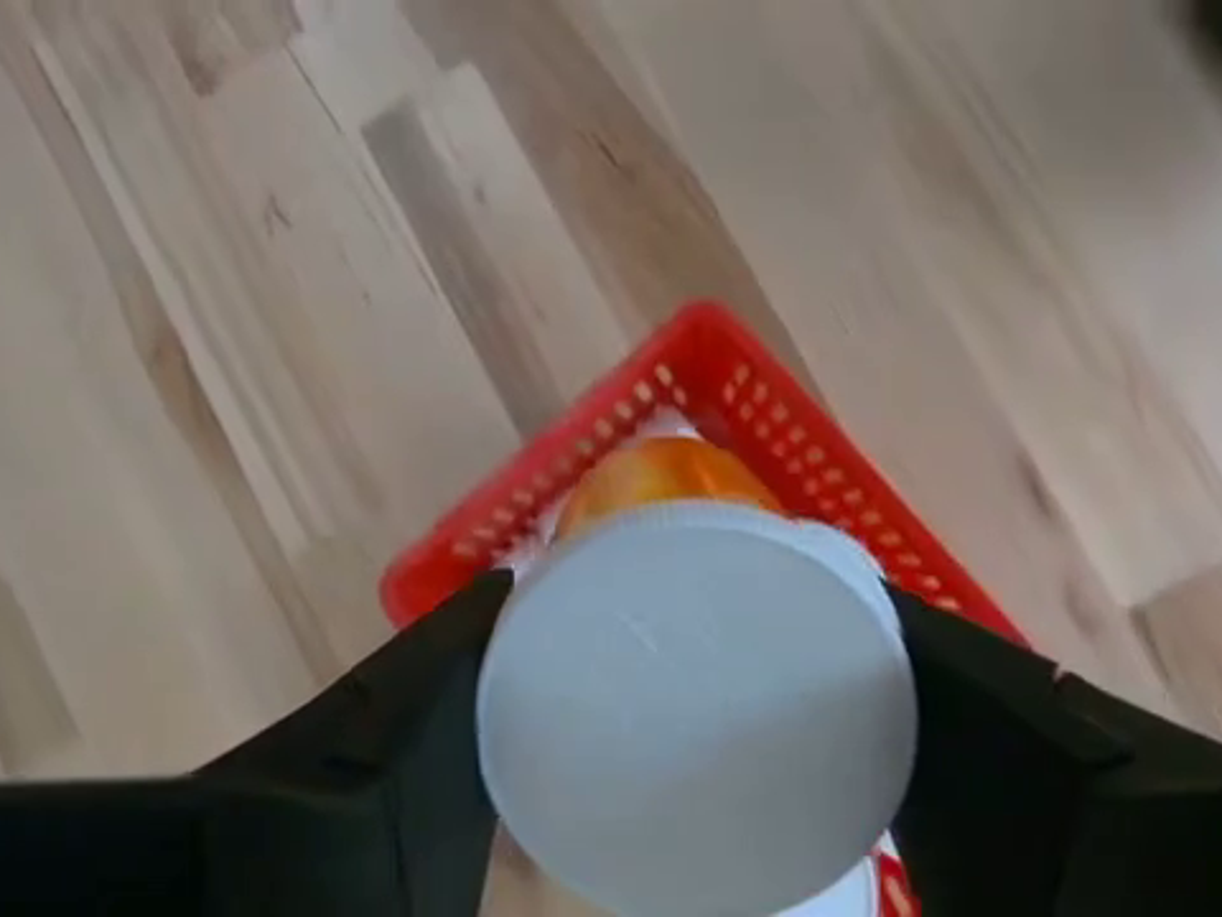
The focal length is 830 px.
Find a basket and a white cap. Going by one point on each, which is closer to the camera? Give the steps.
Basket: pixel (701, 370), depth: about 21.7 cm
White cap: pixel (701, 714), depth: about 7.9 cm
Depths: 7.9 < 21.7
Answer: white cap
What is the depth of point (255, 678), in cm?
27.2
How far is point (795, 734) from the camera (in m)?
0.079
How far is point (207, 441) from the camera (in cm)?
27.7
